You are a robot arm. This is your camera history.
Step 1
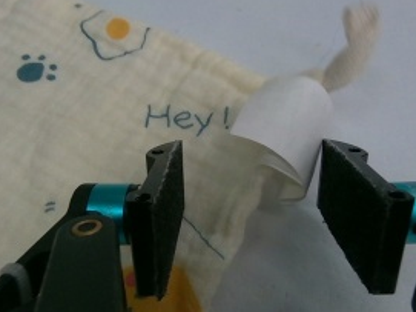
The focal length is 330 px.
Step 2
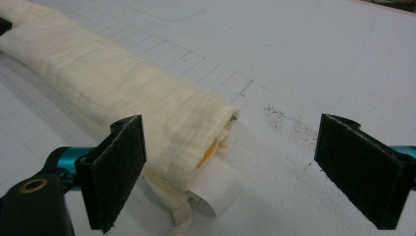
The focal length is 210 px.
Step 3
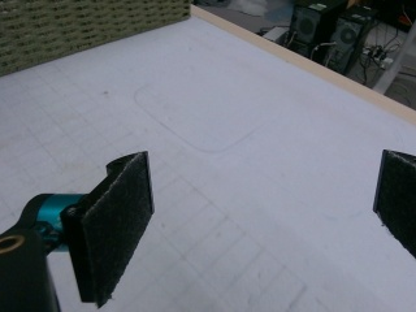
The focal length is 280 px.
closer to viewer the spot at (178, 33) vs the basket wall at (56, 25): basket wall at (56, 25)
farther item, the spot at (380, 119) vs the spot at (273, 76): spot at (273, 76)
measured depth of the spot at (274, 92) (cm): 36.0
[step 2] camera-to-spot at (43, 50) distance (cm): 18.2
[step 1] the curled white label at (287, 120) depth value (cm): 8.9
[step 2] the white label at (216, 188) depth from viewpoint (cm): 13.1
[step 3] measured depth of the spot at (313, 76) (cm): 39.5
